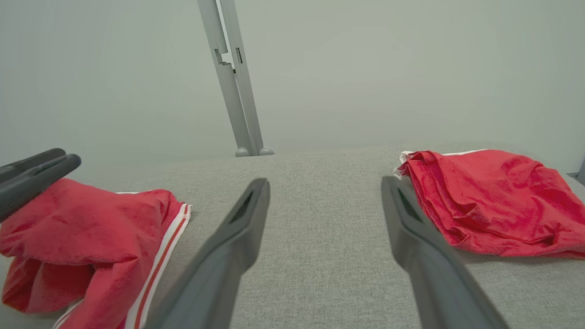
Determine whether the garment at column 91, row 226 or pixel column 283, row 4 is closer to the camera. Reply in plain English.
Of the garment at column 91, row 226 and pixel column 283, row 4, the lower depth value goes to the garment at column 91, row 226.
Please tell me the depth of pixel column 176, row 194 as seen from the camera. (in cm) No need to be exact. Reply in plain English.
From the viewpoint of this photo, pixel column 176, row 194 is 39 centimeters away.
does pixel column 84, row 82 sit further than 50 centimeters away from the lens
Yes.
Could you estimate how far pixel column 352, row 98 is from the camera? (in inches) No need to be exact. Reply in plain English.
Along the camera's viewing axis, pixel column 352, row 98 is 27 inches out.
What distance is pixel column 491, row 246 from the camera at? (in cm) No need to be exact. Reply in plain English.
Relative to the camera, pixel column 491, row 246 sits at a depth of 22 centimeters.
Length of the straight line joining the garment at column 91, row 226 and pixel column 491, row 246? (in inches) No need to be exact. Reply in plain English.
The segment joining the garment at column 91, row 226 and pixel column 491, row 246 has a length of 12 inches.
